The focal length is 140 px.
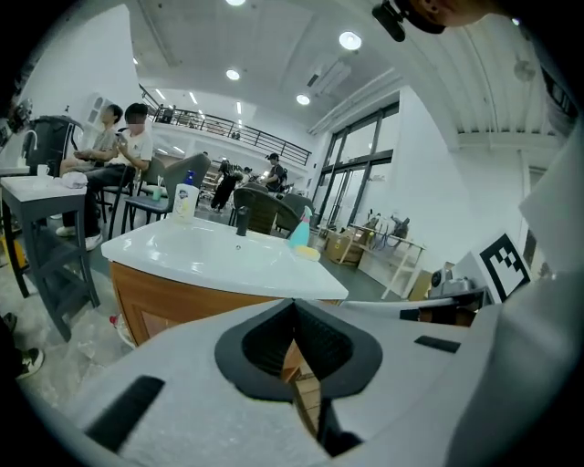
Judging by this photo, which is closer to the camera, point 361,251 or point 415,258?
point 415,258

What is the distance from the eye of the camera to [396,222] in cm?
155.8

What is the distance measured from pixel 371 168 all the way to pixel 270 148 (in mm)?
4381

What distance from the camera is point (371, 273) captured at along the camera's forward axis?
210.1cm

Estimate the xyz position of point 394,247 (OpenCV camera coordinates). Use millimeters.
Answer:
(1411, 246, 1623)

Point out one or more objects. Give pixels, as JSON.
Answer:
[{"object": "cabinet door", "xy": [137, 314]}]

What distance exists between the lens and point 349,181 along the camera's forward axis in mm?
3880

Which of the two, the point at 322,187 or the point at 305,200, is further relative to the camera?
the point at 322,187

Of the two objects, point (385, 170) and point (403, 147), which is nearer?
point (403, 147)

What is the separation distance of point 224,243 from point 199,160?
64.1 centimetres

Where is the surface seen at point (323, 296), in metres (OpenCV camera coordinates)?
(0.080, 0.171, 0.324)

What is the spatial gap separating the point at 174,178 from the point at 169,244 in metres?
0.572

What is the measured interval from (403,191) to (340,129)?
4.365 metres

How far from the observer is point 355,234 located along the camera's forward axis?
2.268m

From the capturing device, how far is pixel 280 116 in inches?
207.87

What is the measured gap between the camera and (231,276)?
26.7cm

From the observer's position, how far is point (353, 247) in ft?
7.633

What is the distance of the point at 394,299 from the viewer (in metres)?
1.405
